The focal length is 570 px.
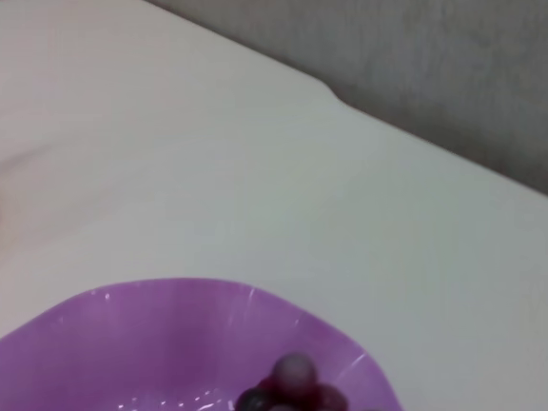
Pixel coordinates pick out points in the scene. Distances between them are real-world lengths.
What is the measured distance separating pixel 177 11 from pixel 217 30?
6.9 cm

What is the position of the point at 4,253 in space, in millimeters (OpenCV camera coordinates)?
(-174, 31, 379)

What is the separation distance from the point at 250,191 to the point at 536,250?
0.230 m

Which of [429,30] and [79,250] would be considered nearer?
[79,250]

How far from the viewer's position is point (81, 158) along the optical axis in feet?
1.560

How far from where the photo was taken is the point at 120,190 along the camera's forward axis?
1.468 feet

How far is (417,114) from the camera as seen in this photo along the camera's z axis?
0.601 meters

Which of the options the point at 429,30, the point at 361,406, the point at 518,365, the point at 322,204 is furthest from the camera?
the point at 429,30

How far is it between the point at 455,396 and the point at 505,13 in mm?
334

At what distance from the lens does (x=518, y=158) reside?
552 mm

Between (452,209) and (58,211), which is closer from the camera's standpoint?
(58,211)

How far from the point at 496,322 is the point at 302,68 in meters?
0.389

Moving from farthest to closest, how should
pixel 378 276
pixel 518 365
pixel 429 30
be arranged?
pixel 429 30
pixel 378 276
pixel 518 365

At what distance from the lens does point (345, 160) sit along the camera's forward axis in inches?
20.67

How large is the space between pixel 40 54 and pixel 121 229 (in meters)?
0.306

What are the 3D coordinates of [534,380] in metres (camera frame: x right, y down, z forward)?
(0.157, 0.105, 0.349)

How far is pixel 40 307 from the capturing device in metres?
0.347

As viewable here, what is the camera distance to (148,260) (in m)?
0.390

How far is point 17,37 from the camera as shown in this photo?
2.120 feet

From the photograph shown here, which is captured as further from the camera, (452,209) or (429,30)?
(429,30)

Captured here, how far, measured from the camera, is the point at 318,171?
19.90 inches

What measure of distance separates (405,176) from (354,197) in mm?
64

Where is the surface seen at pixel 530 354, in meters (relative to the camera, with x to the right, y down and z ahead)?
(0.162, 0.094, 0.365)
